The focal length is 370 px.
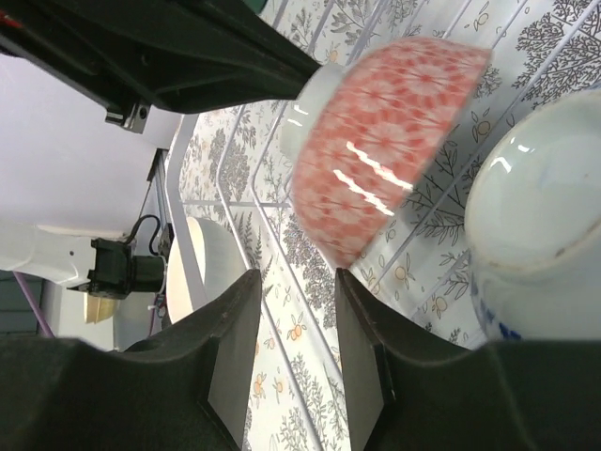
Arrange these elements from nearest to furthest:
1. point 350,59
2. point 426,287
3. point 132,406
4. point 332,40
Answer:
point 132,406, point 426,287, point 350,59, point 332,40

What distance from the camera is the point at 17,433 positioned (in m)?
0.030

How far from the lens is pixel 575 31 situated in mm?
168

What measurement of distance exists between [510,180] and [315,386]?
0.774 ft

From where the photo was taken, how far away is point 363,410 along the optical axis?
83 mm

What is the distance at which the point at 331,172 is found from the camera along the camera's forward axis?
0.444 ft

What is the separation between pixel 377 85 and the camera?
12.9 cm

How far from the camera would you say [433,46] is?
133mm

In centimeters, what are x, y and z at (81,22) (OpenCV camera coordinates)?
(-7.7, -7.3, 12.8)

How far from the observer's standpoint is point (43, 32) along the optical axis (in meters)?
0.123

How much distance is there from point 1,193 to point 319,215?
2.866 feet

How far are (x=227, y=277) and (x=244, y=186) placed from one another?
13.1 centimetres

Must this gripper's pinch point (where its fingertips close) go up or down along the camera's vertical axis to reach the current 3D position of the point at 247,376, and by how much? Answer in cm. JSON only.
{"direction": "down", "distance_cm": 2.6}

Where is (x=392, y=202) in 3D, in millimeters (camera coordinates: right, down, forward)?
(31, -9, 124)

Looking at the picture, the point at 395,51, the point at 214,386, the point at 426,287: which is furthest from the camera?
the point at 426,287

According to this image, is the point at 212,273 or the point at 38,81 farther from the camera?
the point at 38,81

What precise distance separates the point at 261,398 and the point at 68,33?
32.4 cm

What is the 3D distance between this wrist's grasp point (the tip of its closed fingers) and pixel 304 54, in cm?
9.9

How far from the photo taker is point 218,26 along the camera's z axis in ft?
0.481

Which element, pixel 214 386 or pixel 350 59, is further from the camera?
pixel 350 59

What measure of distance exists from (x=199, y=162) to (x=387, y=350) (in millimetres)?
558

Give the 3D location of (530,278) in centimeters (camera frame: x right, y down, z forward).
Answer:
(5.5, 1.2, 8.7)

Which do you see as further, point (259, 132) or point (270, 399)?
point (259, 132)

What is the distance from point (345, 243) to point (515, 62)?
0.457 feet

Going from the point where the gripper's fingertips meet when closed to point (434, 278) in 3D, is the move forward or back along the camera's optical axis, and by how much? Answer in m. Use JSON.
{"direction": "forward", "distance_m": 0.064}

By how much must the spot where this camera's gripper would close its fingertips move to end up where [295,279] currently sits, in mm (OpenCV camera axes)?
(-3, 25, 178)

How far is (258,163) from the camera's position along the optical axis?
1.354ft
